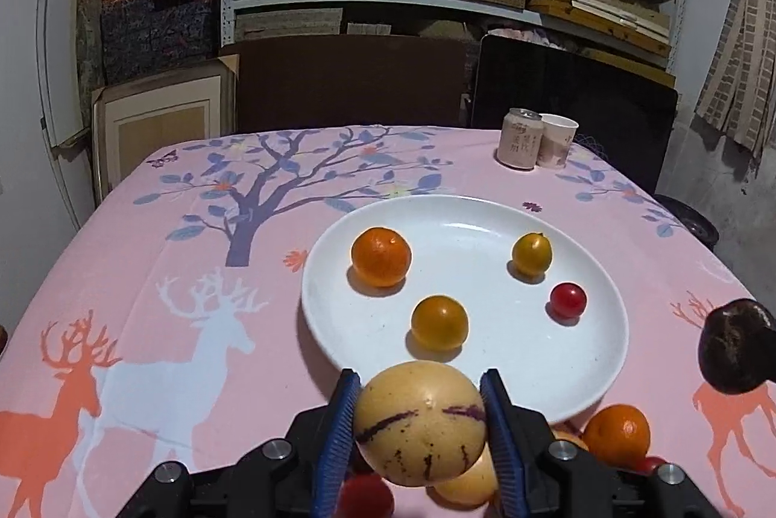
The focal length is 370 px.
Q1. With +z pointing forward from the camera, does the small red tomato at 569,300 have the lesser z coordinate compared with the paper cup at 559,128?
A. yes B. no
A1. A

Q2. In a horizontally flipped copy of this photo, which side of the orange at 378,254 would the small red tomato at 569,300 be on: right or left?
A. left B. right
A2. A

Q3. Which appears later when sweeping across the photo from left to right, the orange at 378,254 or the small red tomato at 569,300?
A. the small red tomato B. the orange
A3. A

Q4. With x growing to the right, is centre_x minus the white oval plate at 556,369's x greater than zero?
A. yes B. no
A4. B

Q5. If the picture loses rows of pixels from its top, does the paper cup at 559,128 outlast the small red tomato at 569,300?
A. no B. yes
A5. A

